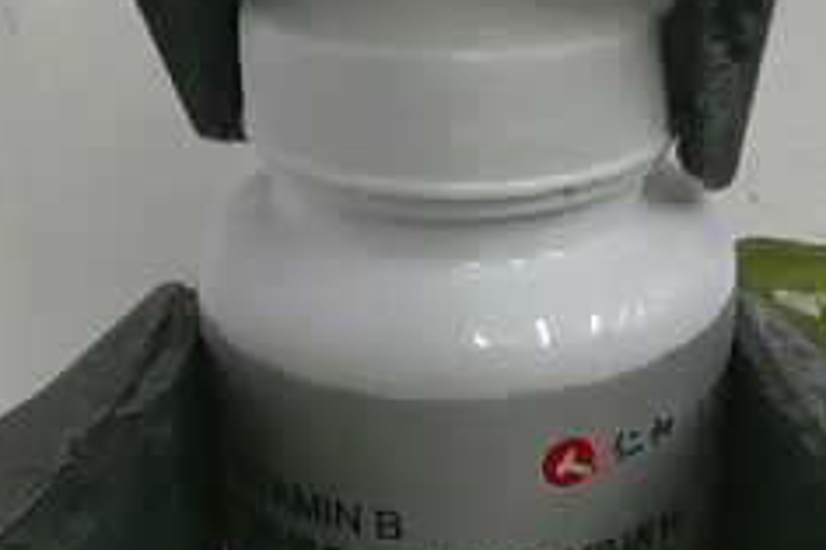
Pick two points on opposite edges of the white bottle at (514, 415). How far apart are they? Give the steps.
Actual span ≈ 4.2 cm
Edge pixels: (225, 415), (712, 415)
Apparent span = 712 − 225 = 487 px
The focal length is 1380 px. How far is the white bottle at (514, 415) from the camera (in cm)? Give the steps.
Distance from the camera = focal length × actual span ÷ apparent span = 1380 × 4.2 ÷ 487 = 11.9 cm
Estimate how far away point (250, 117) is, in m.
0.117
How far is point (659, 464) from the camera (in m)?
0.117
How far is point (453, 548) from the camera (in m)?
0.113
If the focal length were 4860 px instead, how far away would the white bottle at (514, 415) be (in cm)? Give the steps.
Distance from the camera = focal length × actual span ÷ apparent span = 4860 × 4.2 ÷ 487 = 41.9 cm
